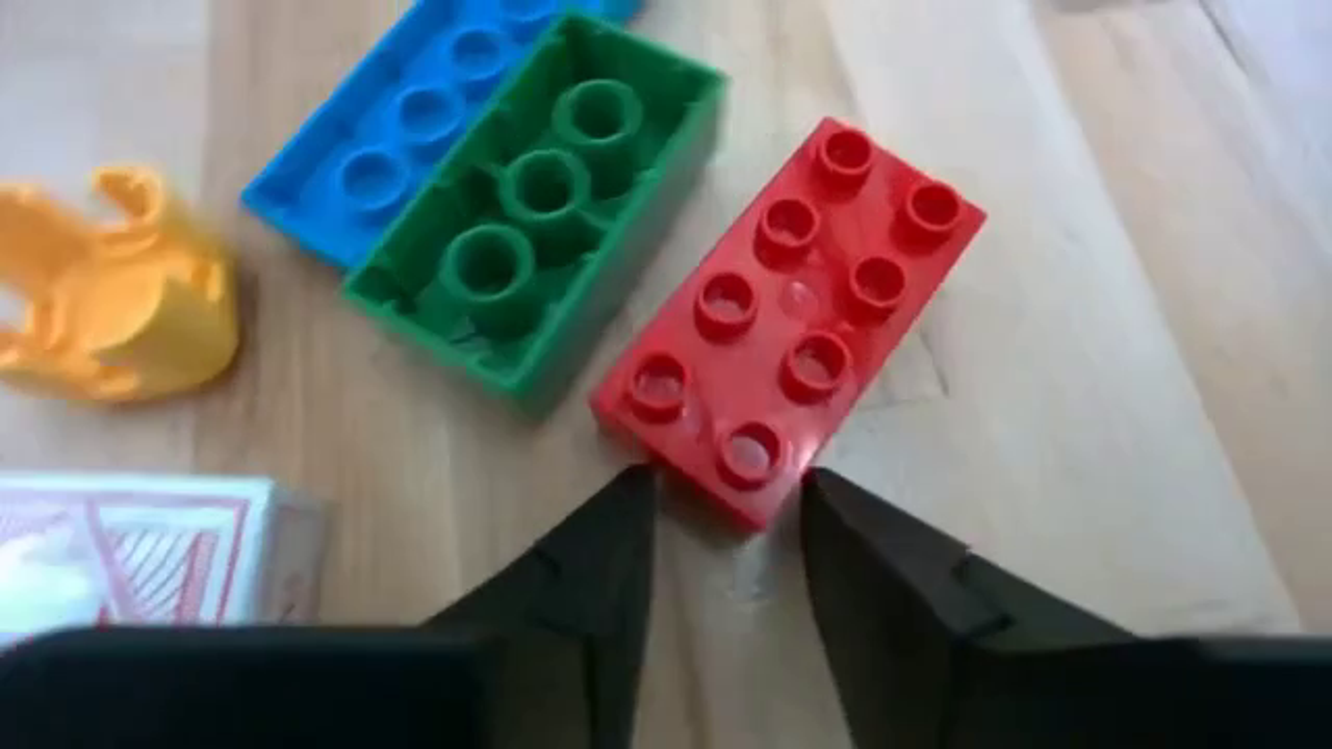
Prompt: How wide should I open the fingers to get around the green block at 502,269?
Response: 3.5 centimeters

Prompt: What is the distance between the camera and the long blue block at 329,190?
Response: 11.7 centimeters

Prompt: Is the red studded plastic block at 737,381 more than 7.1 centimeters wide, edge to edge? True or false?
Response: False

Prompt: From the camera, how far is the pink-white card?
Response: 9.1 centimeters

